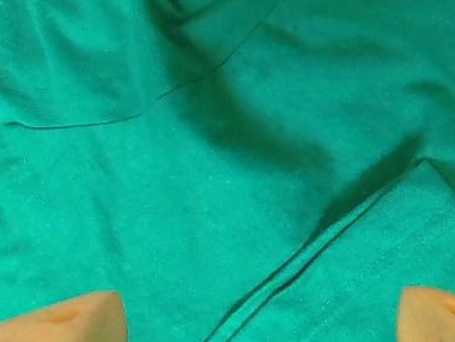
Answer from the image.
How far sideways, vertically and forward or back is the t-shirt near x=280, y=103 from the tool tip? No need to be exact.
1 cm to the right / 0 cm up / 10 cm forward

